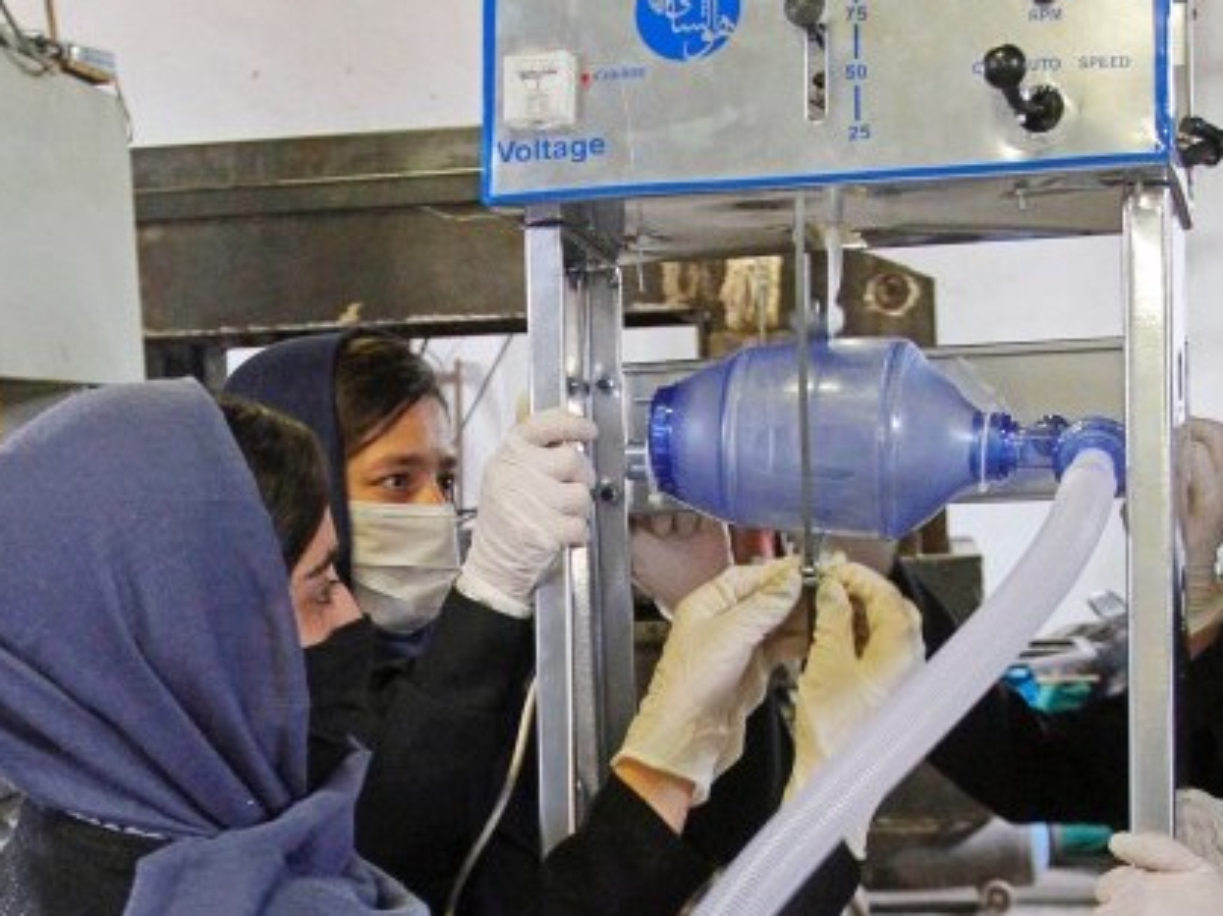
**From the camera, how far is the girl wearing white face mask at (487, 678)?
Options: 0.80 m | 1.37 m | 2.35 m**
2.35 m

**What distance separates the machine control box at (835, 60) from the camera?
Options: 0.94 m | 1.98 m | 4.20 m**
1.98 m

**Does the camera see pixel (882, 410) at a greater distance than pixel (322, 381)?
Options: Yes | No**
No

